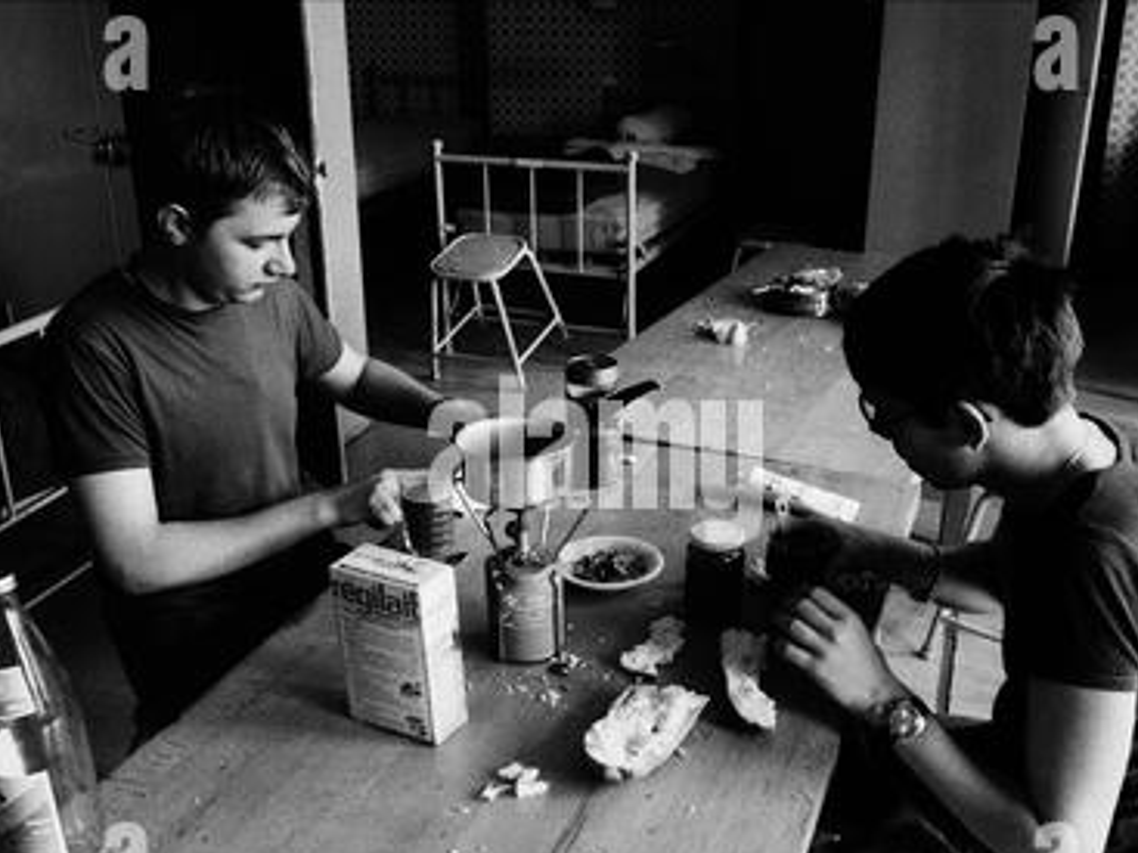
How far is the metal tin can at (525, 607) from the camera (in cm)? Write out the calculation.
Edge pixels: (524, 555), (524, 665)
Physical size: about 14.7 cm
Size in the image = 665 - 555 = 110 px
Focal length: about 1230 px
Distance = focal length * physical size / size in the image = 1230 * 14.7 / 110 = 164.4 cm
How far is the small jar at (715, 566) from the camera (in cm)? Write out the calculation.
Edge pixels: (717, 517), (713, 627)
Physical size: about 15.7 cm
Size in the image = sqrt((717 - 713)^2 + (627 - 517)^2) = 110 px
Distance = focal length * physical size / size in the image = 1230 * 15.7 / 110 = 175.6 cm
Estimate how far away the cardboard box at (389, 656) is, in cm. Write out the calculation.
Edge pixels: (389, 548), (408, 737)
Physical size: about 22.8 cm
Size in the image = sqrt((408 - 389)^2 + (737 - 548)^2) = 190 px
Distance = focal length * physical size / size in the image = 1230 * 22.8 / 190 = 147.6 cm
